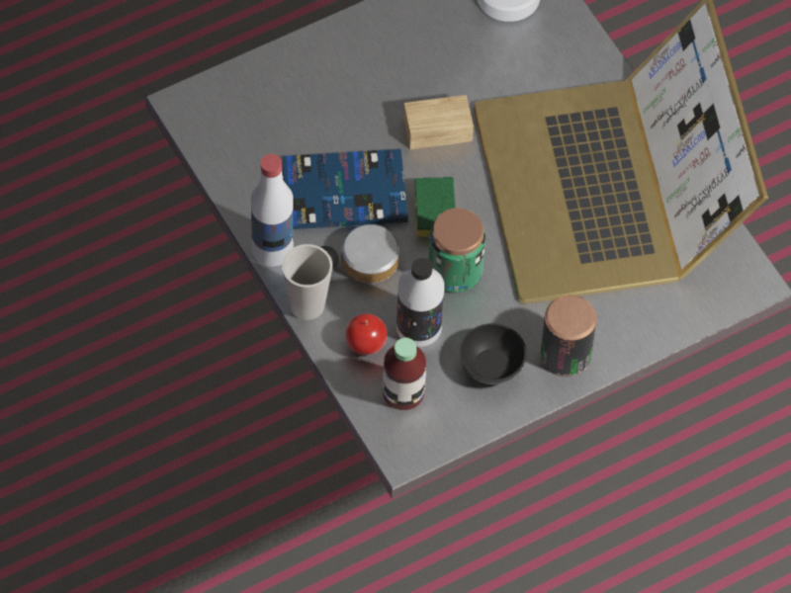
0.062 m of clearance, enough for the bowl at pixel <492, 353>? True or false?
False

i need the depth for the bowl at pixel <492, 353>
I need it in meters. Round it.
5.1 m

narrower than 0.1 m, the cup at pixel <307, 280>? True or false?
True

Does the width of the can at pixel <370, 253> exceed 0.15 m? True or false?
False

